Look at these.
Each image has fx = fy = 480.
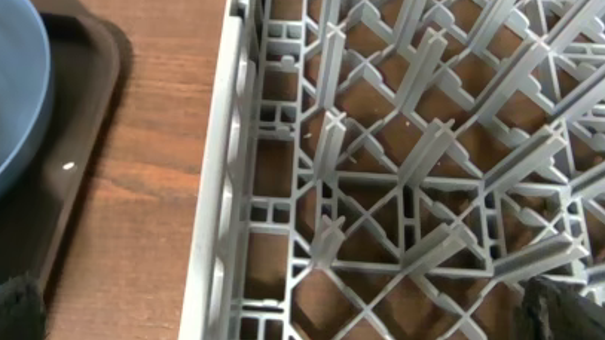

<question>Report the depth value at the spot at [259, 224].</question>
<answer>About 28.8 cm from the camera.</answer>
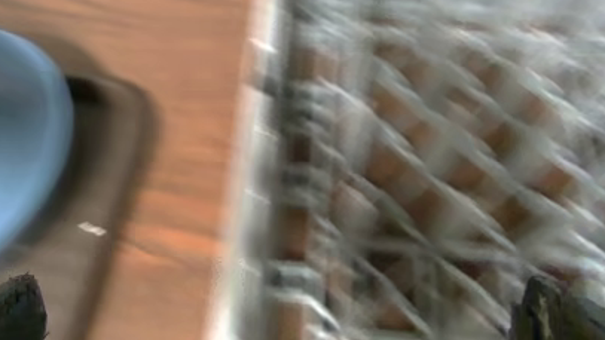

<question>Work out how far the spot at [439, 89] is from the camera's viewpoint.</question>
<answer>I'd say 35.5 cm.</answer>
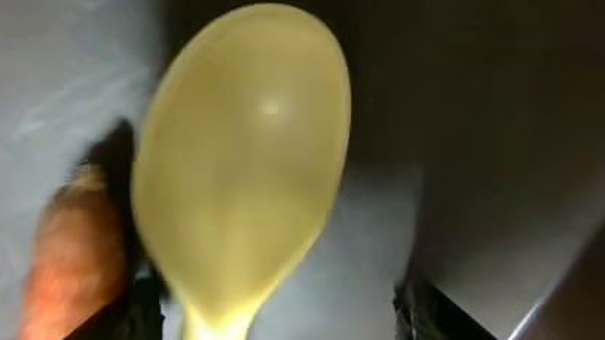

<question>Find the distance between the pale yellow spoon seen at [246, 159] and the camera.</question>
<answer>Estimated at 7.7 cm.</answer>
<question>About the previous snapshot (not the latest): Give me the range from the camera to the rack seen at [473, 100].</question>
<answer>Somewhere near 35.2 cm.</answer>
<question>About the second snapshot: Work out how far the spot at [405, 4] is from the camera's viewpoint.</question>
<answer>Roughly 38.6 cm from the viewpoint.</answer>
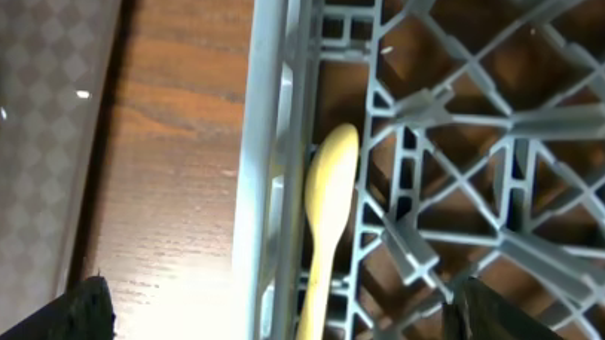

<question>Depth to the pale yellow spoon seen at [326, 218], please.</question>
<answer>21.7 cm or so.</answer>
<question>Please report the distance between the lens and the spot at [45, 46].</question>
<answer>About 25.2 cm from the camera.</answer>
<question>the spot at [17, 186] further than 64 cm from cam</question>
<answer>No.</answer>
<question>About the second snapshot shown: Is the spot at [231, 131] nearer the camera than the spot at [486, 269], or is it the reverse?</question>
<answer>The spot at [486, 269], by the look of it.</answer>
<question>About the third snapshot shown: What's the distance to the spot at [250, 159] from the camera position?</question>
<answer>Close to 7.7 cm.</answer>
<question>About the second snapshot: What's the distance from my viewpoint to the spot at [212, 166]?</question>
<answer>34.1 cm, roughly.</answer>
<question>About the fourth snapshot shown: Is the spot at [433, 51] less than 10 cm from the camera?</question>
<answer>No.</answer>
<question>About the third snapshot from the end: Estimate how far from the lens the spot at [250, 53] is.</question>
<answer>That's 38.3 cm.</answer>
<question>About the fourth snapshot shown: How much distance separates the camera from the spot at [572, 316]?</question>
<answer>Approximately 21.4 cm.</answer>
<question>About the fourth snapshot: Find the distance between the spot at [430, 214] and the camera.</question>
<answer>Close to 23.5 cm.</answer>
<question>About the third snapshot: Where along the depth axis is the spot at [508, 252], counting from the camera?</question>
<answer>It's about 9.5 cm away.</answer>
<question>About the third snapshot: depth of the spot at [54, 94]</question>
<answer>I'd estimate 7.7 cm.</answer>
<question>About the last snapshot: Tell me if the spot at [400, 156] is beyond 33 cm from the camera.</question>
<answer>No.</answer>
